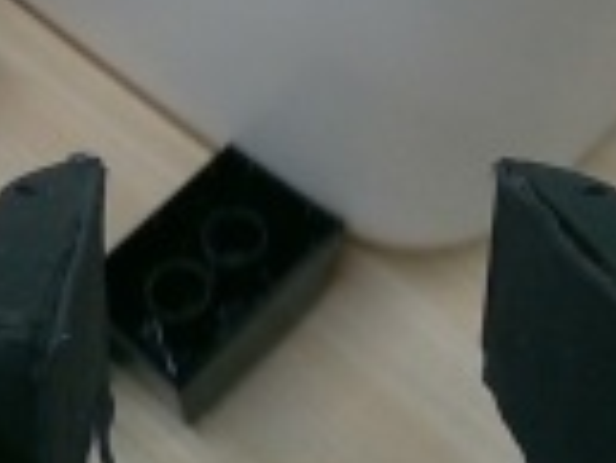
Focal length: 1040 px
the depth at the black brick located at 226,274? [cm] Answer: 20.6 centimetres.
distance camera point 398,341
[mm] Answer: 220 millimetres.
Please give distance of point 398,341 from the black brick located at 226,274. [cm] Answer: 4.0 centimetres.
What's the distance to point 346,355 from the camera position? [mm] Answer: 219 millimetres.
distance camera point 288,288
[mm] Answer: 204 millimetres.
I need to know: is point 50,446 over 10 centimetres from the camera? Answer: No.
